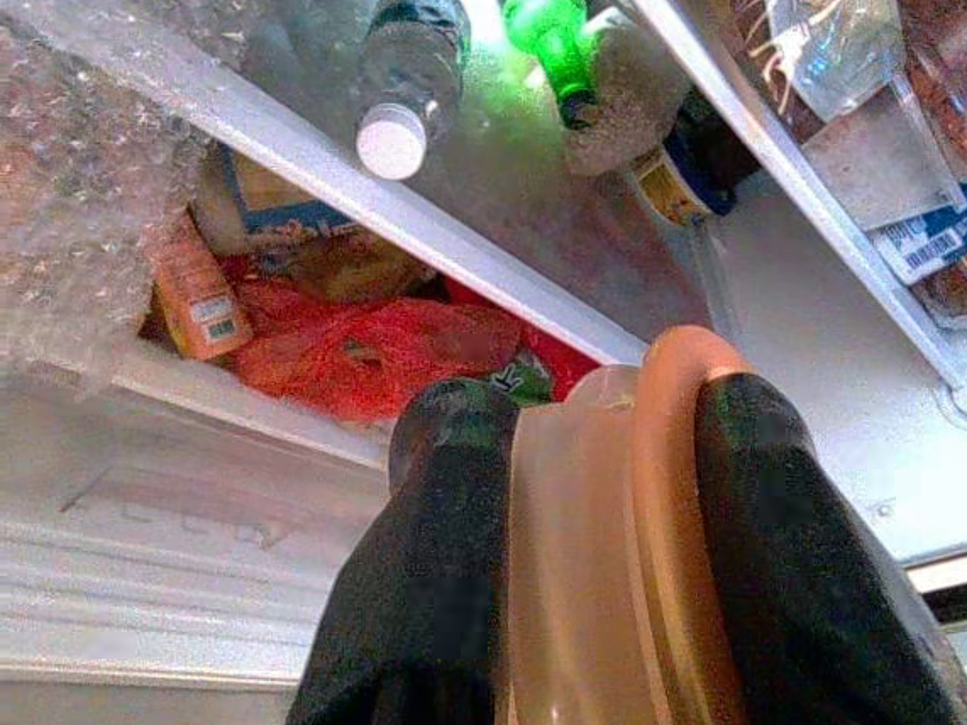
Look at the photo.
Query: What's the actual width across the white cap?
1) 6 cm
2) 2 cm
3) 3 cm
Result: 3
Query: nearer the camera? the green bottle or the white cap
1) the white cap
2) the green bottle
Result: 1
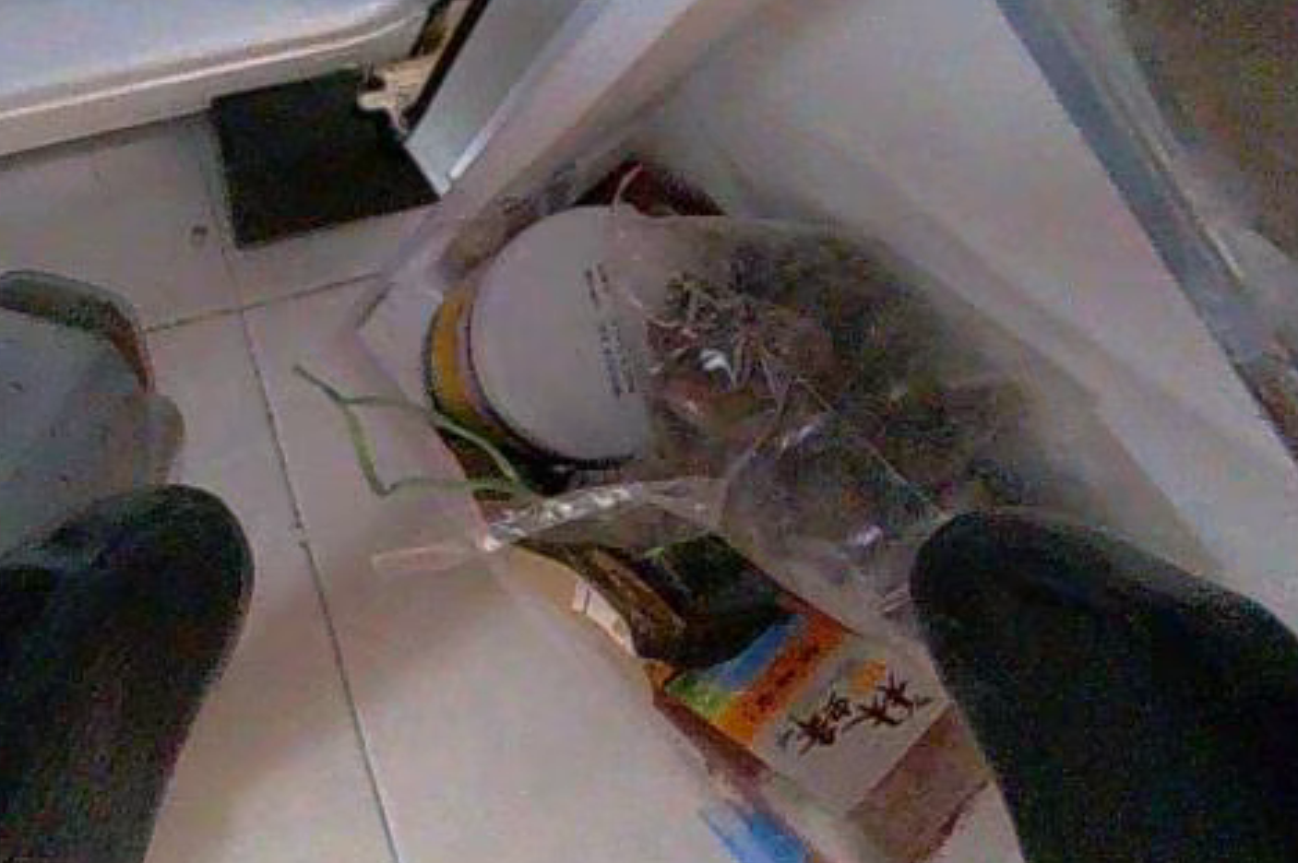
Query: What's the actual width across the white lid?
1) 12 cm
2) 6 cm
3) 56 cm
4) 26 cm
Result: 2
